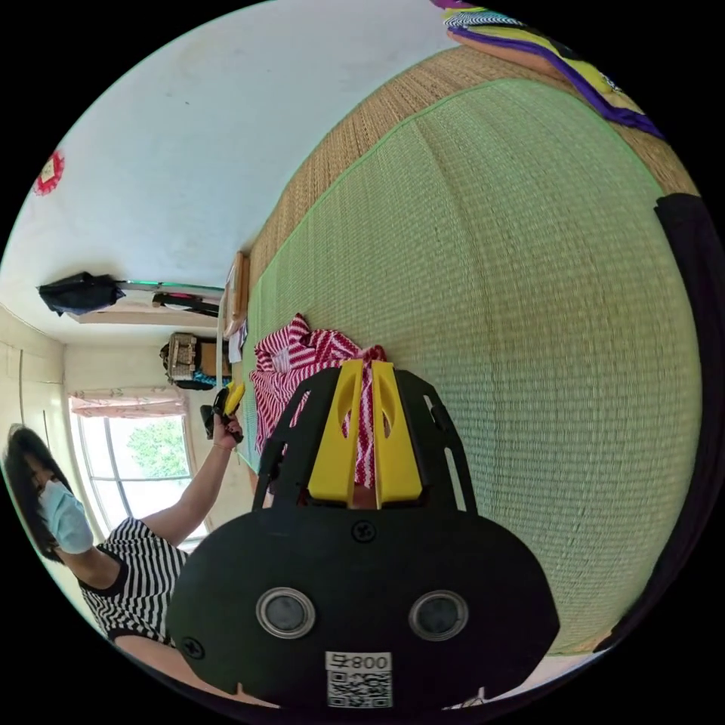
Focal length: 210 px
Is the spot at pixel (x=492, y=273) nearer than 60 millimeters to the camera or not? Nope.
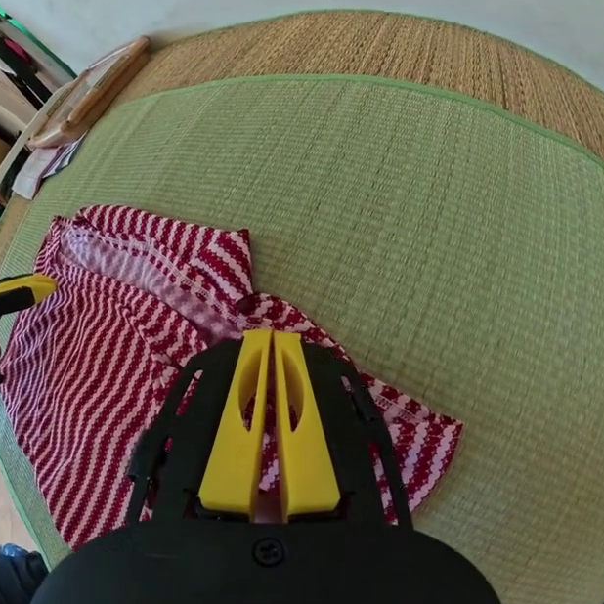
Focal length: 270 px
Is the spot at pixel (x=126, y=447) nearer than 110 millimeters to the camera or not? Nope.
